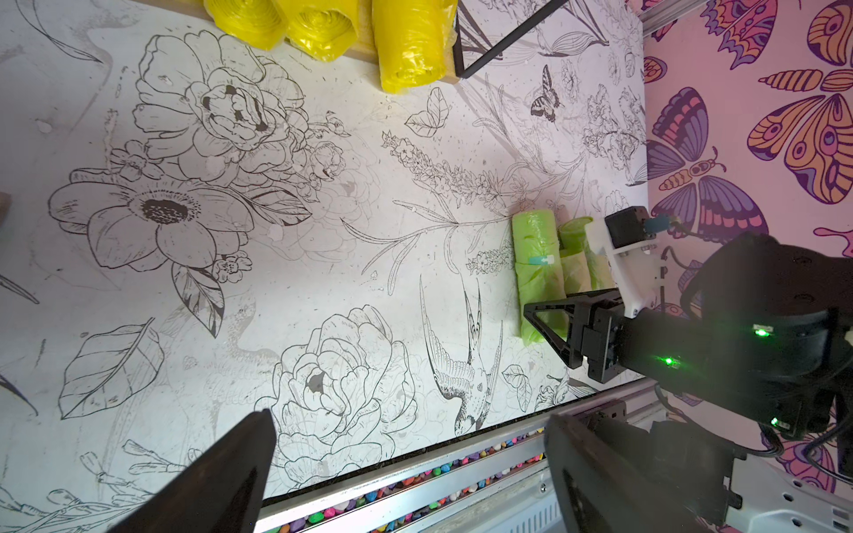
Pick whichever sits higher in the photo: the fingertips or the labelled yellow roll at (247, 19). the labelled yellow roll at (247, 19)
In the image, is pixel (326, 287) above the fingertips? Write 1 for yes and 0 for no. 1
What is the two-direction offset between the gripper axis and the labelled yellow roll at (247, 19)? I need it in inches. 4.3in to the left and 5.2in up
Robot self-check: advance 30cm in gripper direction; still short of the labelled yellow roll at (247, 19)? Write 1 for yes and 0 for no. 0
